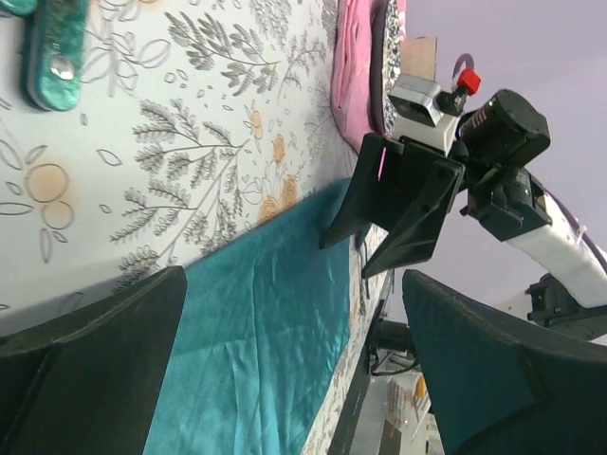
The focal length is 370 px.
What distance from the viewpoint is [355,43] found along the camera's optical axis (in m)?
0.425

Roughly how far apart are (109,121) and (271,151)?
0.133m

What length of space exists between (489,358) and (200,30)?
0.172 metres

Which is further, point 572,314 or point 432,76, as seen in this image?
point 432,76

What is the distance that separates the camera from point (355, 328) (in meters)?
0.575

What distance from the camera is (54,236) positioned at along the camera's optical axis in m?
0.110

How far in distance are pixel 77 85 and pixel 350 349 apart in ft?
1.705

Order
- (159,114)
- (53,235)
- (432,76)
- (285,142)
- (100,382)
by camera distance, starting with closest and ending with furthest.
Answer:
(100,382), (53,235), (159,114), (285,142), (432,76)

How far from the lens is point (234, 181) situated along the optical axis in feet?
0.679

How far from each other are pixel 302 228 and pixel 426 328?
7.70 inches

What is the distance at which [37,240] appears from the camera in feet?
0.347

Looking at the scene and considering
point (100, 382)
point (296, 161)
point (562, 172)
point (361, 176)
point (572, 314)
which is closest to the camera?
point (100, 382)

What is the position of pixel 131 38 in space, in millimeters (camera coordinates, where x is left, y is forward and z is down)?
(59, 132, -69)

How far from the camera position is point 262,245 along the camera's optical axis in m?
0.243

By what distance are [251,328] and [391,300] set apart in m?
0.845

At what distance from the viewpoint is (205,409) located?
7.55 inches

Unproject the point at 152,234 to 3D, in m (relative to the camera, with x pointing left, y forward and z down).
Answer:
(0.058, 0.149, 0.001)

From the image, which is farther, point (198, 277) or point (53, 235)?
point (198, 277)

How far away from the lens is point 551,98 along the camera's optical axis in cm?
78.2

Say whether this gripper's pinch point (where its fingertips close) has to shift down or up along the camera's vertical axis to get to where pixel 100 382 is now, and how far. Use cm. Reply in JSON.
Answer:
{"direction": "down", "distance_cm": 1.7}

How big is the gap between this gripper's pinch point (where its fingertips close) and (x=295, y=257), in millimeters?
152

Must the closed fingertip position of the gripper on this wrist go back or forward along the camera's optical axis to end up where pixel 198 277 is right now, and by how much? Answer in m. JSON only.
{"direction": "forward", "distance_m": 0.029}

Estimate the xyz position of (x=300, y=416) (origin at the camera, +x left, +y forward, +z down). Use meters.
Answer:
(-0.004, 0.341, 0.171)

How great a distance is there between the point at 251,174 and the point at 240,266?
0.056 meters

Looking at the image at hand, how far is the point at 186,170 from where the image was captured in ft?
0.547

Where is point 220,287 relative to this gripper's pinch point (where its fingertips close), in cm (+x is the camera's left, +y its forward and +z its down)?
(3.9, 4.8, 1.2)
